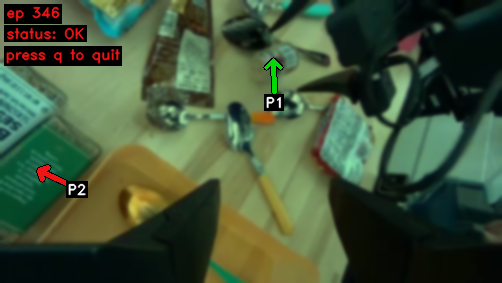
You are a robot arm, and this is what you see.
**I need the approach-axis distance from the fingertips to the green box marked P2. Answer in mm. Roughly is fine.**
about 59 mm

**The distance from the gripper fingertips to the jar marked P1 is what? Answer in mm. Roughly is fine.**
about 234 mm

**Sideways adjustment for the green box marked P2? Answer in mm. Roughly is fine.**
157 mm left

